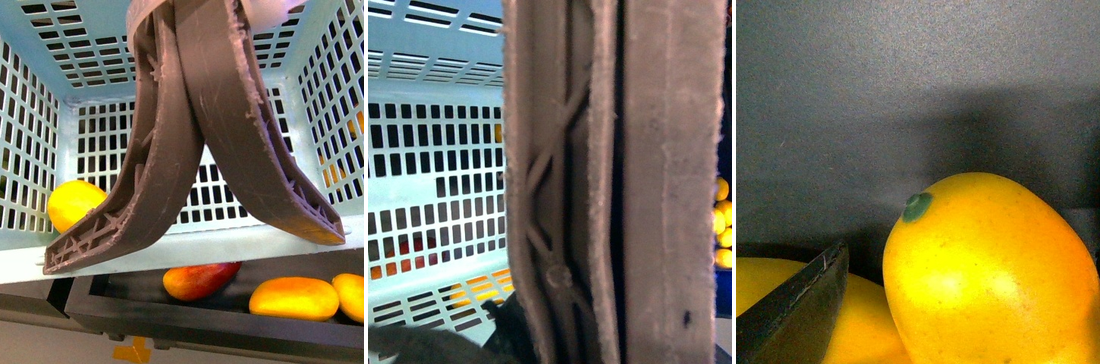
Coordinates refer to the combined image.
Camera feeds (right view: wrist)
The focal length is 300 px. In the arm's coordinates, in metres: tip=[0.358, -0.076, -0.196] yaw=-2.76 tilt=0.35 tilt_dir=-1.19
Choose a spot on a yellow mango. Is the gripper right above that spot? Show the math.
Yellow mango: pixel (993, 281)
Spot straight below the gripper: (971, 253)
Error right in the image ≈ 0.002 m
Error up in the image ≈ 0.007 m (as if seen from straight overhead; perspective puts the point's pixel below the landing spot)
Image right, in the arm's axes = (cos(yaw), sin(yaw)) = (cos(-2.76), sin(-2.76)) = (-0.928, -0.372)
Image up, in the arm's axes = (-sin(yaw), cos(yaw)) = (0.372, -0.928)
Move = error right · image right + error up · image up = 0.002 · (-0.928, -0.372) + 0.007 · (0.372, -0.928) = (0.001, -0.007) m
New position = tip + move = (0.358, -0.076) + (0.001, -0.007) = (0.359, -0.083) m
Distance to move = √(0.001² + (-0.007)²) = 0.007 m
Lined up (within 0.02 m)? 0.007 < 0.02, so yes
